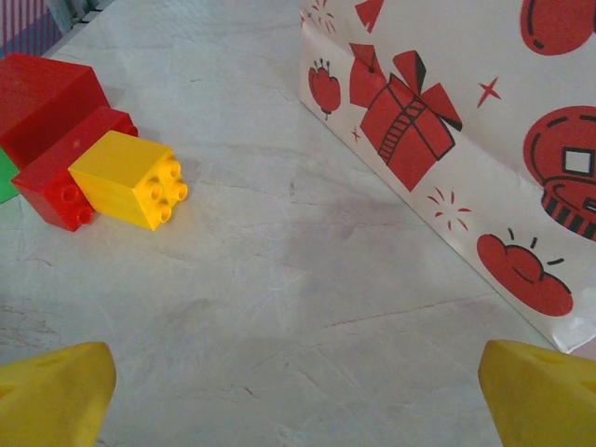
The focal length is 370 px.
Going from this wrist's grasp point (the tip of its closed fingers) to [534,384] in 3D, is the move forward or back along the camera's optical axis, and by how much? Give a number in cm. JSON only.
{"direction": "back", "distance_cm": 1.9}

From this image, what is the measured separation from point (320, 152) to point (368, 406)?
0.144m

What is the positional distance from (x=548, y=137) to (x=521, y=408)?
8.4cm

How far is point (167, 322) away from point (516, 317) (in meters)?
0.151

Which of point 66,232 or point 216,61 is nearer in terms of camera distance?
point 66,232

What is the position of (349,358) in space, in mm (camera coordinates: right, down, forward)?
(23, 54, 147)

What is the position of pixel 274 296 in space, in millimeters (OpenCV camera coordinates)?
(-8, 32, 164)

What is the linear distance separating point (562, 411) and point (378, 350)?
8.5 cm

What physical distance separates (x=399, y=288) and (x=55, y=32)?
46.5 cm

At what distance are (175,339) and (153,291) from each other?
27 millimetres

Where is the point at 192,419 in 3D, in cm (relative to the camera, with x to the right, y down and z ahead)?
(-3.7, 7.2, 13.3)

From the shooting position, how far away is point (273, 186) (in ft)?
0.678

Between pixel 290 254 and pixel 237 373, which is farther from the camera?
pixel 290 254

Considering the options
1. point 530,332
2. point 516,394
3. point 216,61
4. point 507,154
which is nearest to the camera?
point 516,394

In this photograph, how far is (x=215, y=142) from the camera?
23.1 cm

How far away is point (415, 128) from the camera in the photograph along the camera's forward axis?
16.5 cm

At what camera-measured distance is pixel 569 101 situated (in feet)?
0.348

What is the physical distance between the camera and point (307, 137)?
23.4cm

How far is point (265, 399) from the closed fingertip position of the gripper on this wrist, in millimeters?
56

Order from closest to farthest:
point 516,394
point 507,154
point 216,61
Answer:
point 516,394 < point 507,154 < point 216,61

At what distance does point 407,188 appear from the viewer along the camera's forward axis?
191mm

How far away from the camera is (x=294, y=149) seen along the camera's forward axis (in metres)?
0.226

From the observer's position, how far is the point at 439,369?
0.472 ft

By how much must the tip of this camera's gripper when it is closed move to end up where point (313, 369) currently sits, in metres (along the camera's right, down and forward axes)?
(0.007, 0.022, 0.052)

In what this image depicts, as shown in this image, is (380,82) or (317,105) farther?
(317,105)

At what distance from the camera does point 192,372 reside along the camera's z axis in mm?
144

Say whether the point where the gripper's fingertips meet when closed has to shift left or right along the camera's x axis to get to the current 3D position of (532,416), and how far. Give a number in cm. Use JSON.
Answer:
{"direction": "right", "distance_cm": 4.9}
